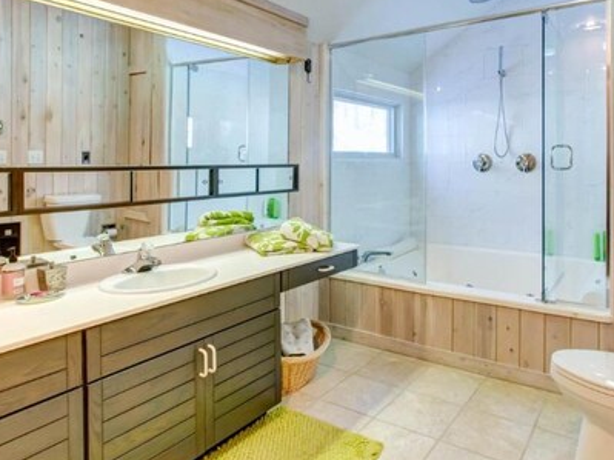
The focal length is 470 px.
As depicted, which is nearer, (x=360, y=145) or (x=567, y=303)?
(x=567, y=303)

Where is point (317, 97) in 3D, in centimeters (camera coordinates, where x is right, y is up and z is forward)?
(8, 92, 322)

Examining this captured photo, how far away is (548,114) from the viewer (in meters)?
3.03

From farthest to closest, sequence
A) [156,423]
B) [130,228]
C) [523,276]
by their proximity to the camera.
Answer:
1. [523,276]
2. [130,228]
3. [156,423]

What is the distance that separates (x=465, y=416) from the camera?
2283 millimetres

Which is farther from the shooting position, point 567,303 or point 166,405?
point 567,303

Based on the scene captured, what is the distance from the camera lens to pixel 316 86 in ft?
10.5

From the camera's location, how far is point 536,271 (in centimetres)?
342

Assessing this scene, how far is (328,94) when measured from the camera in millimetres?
3254

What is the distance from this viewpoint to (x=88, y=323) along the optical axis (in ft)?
4.89

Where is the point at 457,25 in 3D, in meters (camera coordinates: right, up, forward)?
(0.94, 1.27, 2.81)

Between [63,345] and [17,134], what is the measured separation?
33.6 inches

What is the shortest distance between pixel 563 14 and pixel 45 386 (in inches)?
131

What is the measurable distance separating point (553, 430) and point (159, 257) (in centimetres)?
201

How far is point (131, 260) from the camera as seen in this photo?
2174mm

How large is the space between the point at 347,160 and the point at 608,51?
1.80 meters

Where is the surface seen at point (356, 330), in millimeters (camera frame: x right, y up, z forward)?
(349, -685, 3246)

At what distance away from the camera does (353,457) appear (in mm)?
1989

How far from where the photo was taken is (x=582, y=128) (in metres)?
2.93

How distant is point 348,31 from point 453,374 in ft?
7.66

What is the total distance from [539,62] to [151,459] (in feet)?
11.3

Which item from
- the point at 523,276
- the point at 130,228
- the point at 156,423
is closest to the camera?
the point at 156,423

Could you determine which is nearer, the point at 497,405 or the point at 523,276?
the point at 497,405
